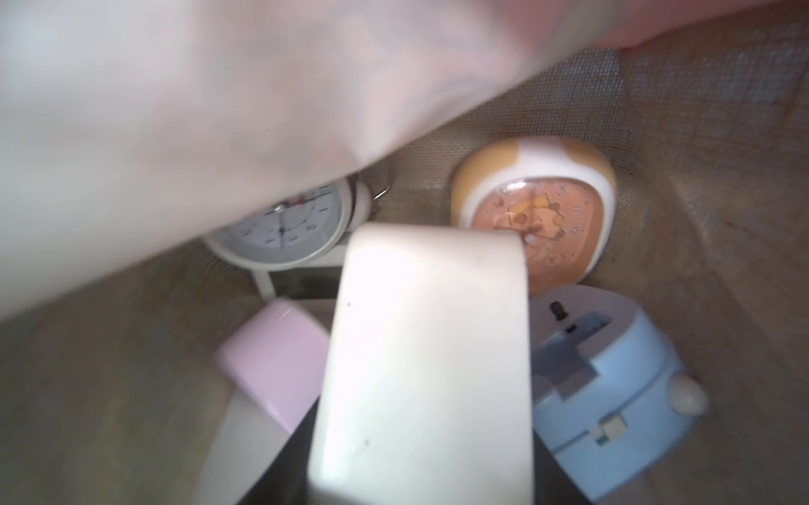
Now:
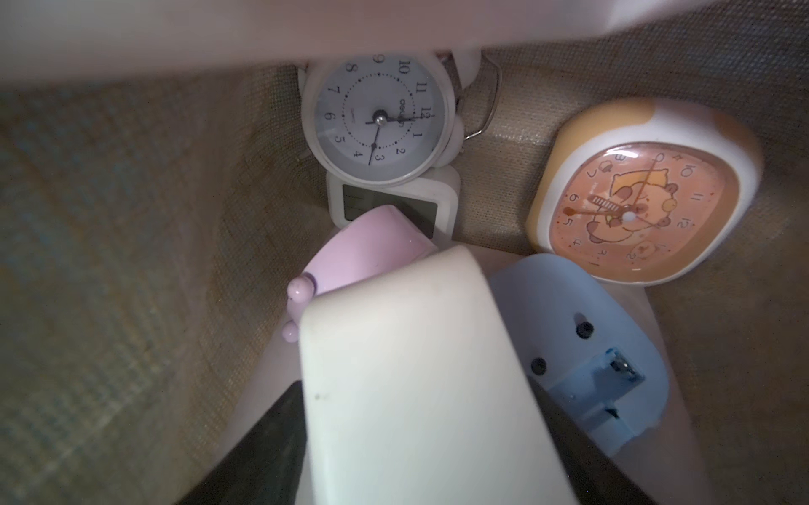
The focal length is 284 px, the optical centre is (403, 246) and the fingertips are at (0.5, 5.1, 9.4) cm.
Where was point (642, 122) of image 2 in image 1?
[513, 162]
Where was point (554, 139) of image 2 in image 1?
[452, 184]
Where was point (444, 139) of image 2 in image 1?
[346, 208]
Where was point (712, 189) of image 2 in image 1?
[585, 200]
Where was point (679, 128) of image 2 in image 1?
[541, 162]
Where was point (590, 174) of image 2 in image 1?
[487, 211]
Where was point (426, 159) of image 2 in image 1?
[338, 231]
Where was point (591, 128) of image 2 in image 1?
[477, 173]
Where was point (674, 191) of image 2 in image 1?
[558, 208]
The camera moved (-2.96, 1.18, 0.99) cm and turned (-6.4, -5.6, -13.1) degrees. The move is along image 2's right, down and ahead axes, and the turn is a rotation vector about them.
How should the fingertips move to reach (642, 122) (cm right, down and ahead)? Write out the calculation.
In image 1: (513, 162)
Lens distortion: small
With the camera's turn undone = (513, 162) rotated by (6.4, 5.6, 13.1) degrees = (573, 155)
Disparity in x = 573 - 642 = -69 px
Pixels from centre = 573 - 403 = 170 px
Depth = (focal length × move right - pixels from centre × move ahead) / disparity = (284 × (-2.96) - 170 × 0.99) / (-69) = (-840.64 - 168.3) / (-69) = -1008.94 / (-69) = 14.6 cm
Right of the camera ≈ 12.4 cm
Down from the camera ≈ -6.0 cm
Offset = (right, down, depth) - fingertips = (12.4, -6.0, 14.6) - (0.5, 5.1, 9.4) = (11.9, -11.1, 5.2) cm
Between the fingers? no
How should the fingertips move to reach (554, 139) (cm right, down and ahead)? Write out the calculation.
In image 1: (452, 184)
Lens distortion: small
With the camera's turn undone = (452, 184) rotated by (6.4, 5.6, 13.1) degrees = (500, 165)
Disparity in x = 500 - 554 = -54 px
Pixels from centre = 500 - 403 = 97 px
Depth = (focal length × move right - pixels from centre × move ahead) / disparity = (284 × (-2.96) - 97 × 0.99) / (-54) = (-840.64 - 96.03) / (-54) = -936.67 / (-54) = 17.3 cm
Right of the camera ≈ 9.2 cm
Down from the camera ≈ -6.1 cm
Offset = (right, down, depth) - fingertips = (9.2, -6.1, 17.3) - (0.5, 5.1, 9.4) = (8.7, -11.2, 7.9) cm
Between the fingers? no
